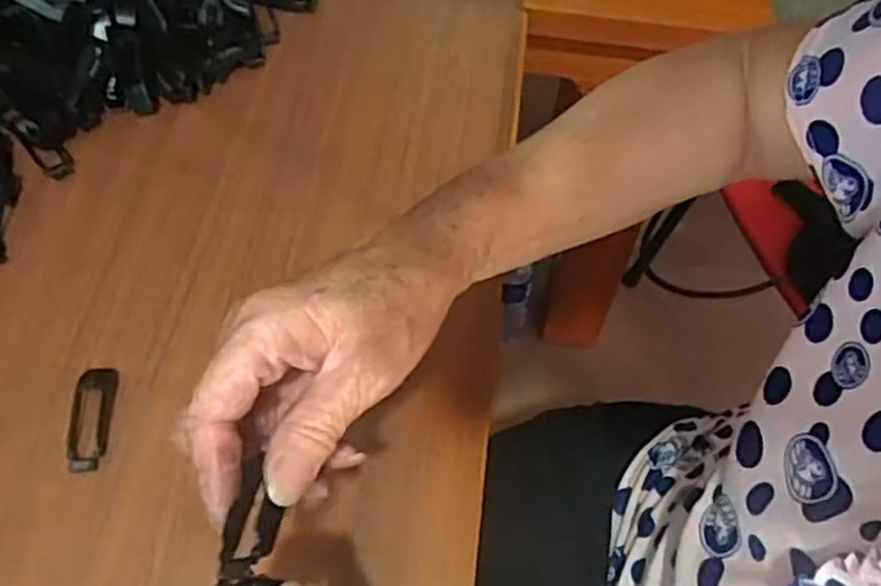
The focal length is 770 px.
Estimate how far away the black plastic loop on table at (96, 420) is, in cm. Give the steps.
Edge pixels: (100, 367), (80, 473)
Physical span ≈ 5.6 cm
Apparent span = √((100 - 80)² + (473 - 367)²) = 108 px
Depth = focal length × physical span / apparent span = 770 × 5.6 / 108 = 39.9 cm
